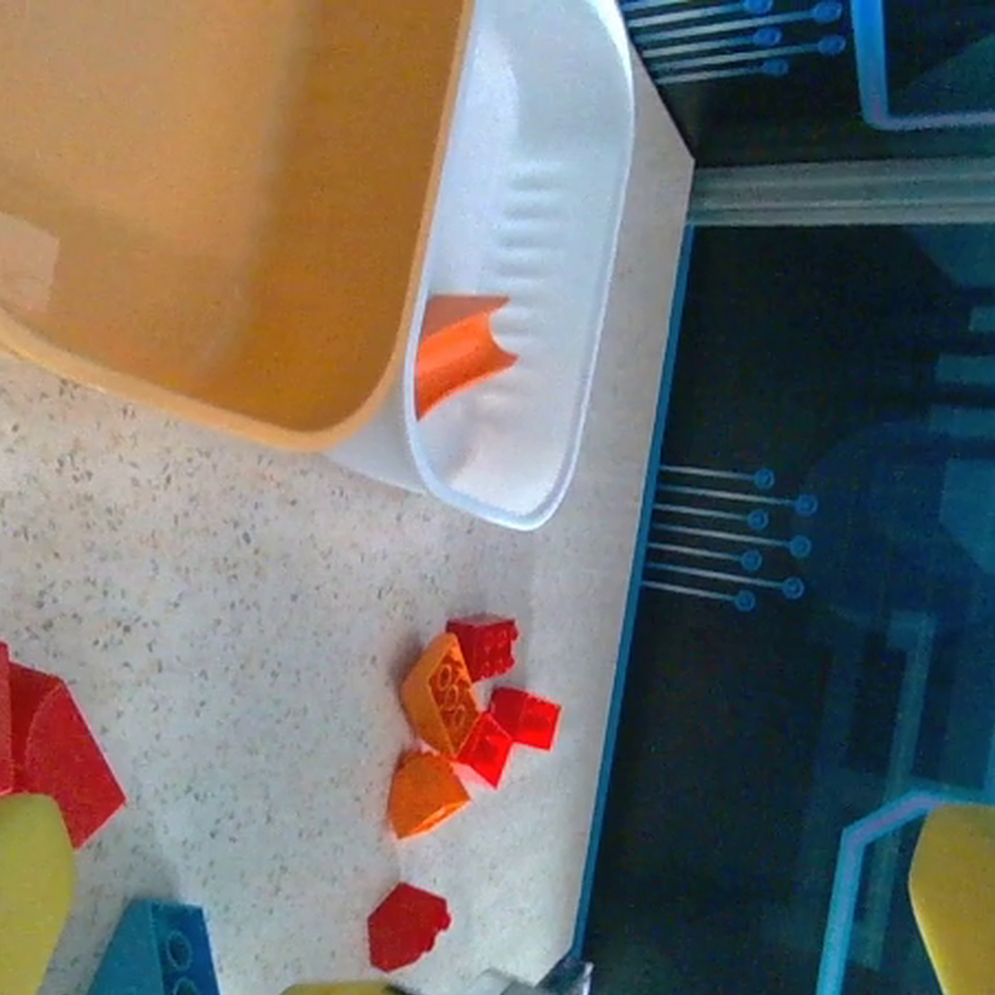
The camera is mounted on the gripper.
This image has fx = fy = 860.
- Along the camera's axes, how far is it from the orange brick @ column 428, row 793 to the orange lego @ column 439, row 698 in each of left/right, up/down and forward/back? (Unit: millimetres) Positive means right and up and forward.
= [+6, +49, -3]
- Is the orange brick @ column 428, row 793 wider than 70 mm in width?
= nope
